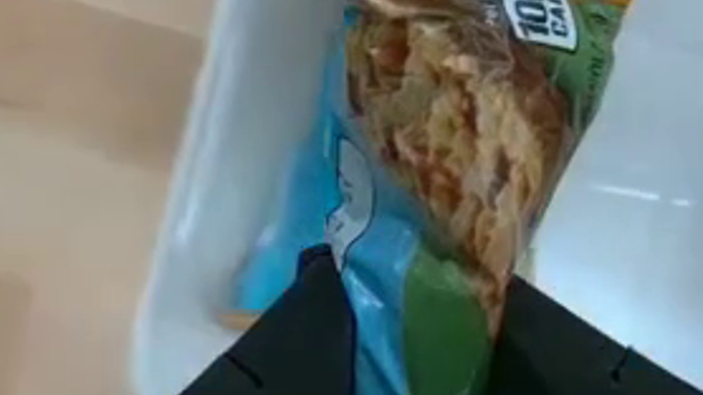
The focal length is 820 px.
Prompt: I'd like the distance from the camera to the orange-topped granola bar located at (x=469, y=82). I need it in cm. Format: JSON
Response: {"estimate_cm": 7.9}

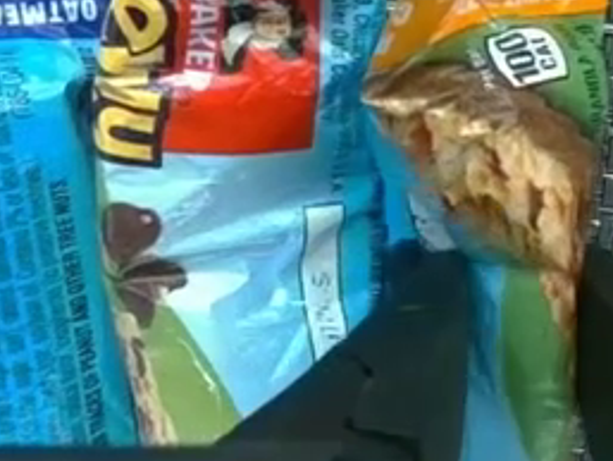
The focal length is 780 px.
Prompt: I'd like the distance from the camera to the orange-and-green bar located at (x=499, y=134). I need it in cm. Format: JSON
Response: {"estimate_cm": 8.7}

